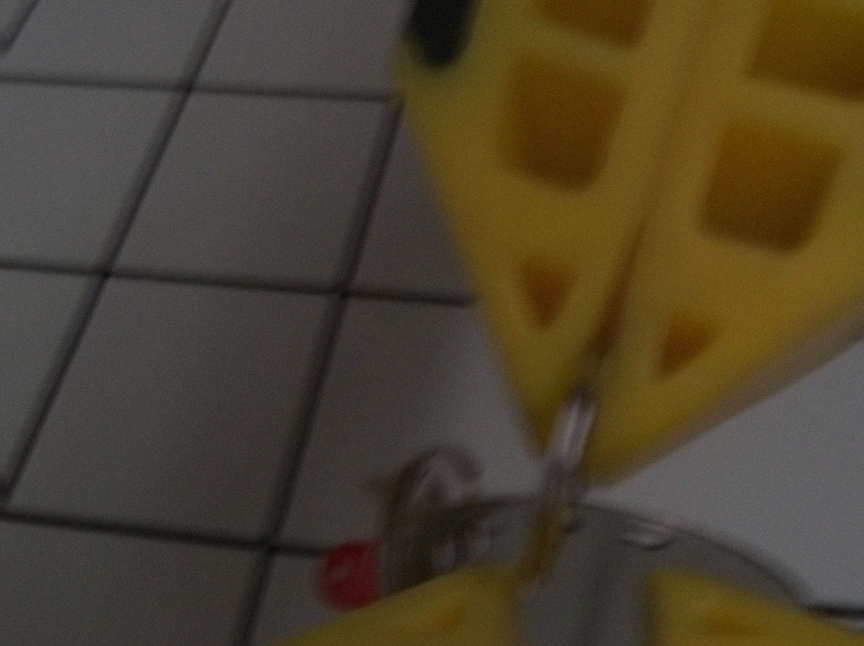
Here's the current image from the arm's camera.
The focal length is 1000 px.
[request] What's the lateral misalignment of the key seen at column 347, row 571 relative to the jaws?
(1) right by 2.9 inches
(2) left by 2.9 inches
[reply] 2
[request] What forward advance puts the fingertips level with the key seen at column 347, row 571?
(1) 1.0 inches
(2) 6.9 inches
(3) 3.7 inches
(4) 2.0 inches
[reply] 2
